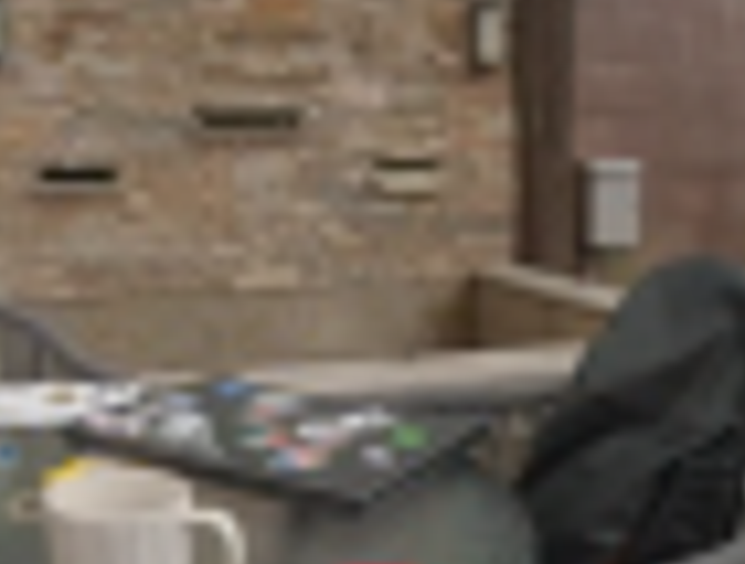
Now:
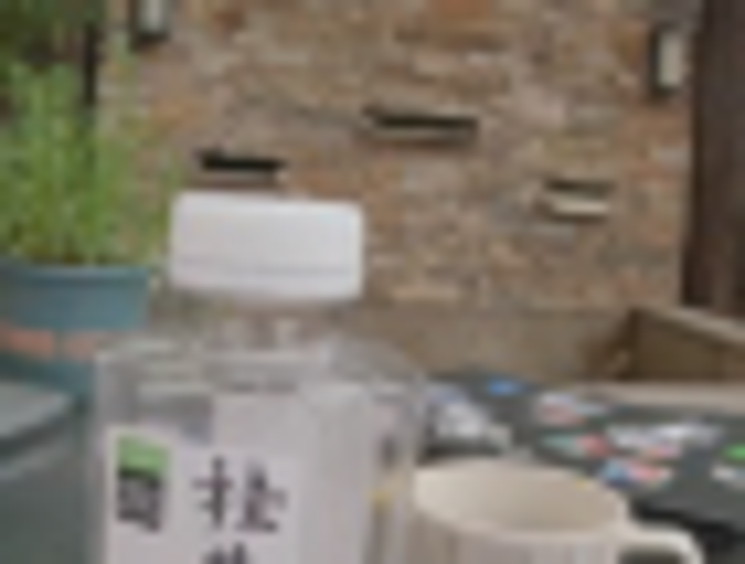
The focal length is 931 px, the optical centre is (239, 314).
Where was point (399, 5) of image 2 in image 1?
[218, 8]
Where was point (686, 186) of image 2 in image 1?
[513, 153]
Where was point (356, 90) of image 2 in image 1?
[183, 94]
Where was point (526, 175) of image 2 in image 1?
[355, 158]
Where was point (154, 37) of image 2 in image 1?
out of view
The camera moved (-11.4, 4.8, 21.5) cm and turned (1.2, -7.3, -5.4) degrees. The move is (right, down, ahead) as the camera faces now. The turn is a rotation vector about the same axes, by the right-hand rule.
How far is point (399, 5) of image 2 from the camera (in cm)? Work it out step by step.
Match in image 1: (218, 8)
Lens distortion: too large to triangulate
Depth ≈ 334.1 cm
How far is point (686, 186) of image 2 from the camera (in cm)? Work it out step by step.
Match in image 1: (513, 153)
Lens distortion: too large to triangulate
Depth ≈ 370.6 cm
